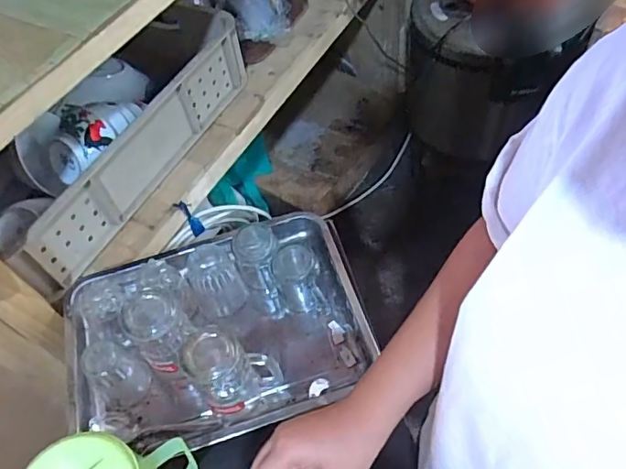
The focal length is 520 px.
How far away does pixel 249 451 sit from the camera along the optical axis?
604mm

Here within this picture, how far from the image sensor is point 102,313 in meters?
0.656

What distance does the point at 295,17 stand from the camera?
112.9 cm

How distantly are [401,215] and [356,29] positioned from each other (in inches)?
23.28

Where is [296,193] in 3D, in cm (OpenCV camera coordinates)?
(-4.6, -11.6, 149.0)

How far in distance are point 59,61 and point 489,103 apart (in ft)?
2.903

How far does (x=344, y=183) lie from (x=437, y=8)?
545 mm

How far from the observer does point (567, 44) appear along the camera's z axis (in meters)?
1.079

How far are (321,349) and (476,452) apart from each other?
38.0 cm

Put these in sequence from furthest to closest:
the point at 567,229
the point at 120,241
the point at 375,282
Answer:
the point at 375,282 → the point at 120,241 → the point at 567,229

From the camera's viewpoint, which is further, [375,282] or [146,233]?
[375,282]

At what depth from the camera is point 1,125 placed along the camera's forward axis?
56.6 cm

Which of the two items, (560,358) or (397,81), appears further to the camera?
(397,81)

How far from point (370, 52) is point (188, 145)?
3.043 feet

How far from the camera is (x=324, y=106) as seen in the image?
5.577 ft

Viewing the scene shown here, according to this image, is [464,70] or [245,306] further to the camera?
[464,70]

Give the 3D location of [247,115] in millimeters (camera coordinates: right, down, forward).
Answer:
(-128, -232, 1023)

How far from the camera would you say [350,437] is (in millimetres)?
412

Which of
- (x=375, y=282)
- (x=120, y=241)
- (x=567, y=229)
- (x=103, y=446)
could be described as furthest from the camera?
(x=375, y=282)

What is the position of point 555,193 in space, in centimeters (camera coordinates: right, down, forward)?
(12.1, -2.0, 26.1)

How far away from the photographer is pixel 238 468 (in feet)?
1.966

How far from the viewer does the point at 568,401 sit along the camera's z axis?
0.265 metres
